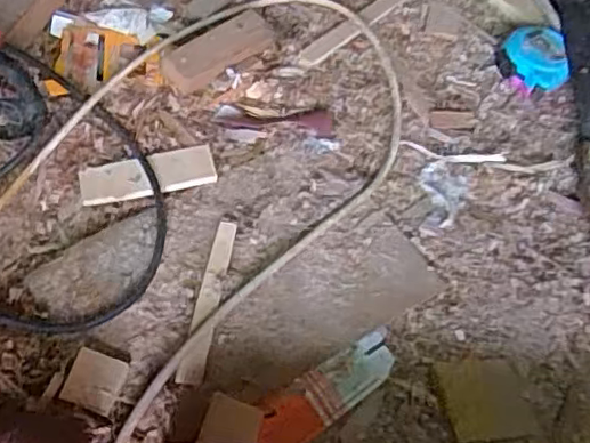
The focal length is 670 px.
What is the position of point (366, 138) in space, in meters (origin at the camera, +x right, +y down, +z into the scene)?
(0.057, -0.072, 0.588)

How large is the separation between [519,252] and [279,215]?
0.185m

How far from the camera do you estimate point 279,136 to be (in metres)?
0.573

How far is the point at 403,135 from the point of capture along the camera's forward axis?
597 millimetres

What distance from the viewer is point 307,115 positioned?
586 millimetres

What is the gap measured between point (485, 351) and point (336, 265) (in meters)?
0.116

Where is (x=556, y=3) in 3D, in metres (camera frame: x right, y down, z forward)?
(0.248, -0.214, 0.692)

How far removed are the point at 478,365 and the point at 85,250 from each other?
0.289 metres

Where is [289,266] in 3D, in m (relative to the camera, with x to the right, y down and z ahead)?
(-0.007, 0.031, 0.505)

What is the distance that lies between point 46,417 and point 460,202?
35.8cm

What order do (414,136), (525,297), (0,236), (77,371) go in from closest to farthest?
(77,371) < (0,236) < (525,297) < (414,136)

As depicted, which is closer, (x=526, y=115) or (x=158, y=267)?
(x=158, y=267)

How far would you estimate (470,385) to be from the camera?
1.642ft

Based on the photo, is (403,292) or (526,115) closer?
(403,292)

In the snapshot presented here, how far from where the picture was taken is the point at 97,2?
1.976ft

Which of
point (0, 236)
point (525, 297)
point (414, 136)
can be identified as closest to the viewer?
point (0, 236)

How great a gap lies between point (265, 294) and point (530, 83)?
0.327m

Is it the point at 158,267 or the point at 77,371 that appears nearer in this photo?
the point at 77,371

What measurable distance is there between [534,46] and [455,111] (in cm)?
9.9

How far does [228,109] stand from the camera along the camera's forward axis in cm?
58.1

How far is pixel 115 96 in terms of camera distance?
0.557 m

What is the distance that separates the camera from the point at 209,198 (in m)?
0.528

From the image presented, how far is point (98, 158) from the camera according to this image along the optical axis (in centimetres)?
53.5
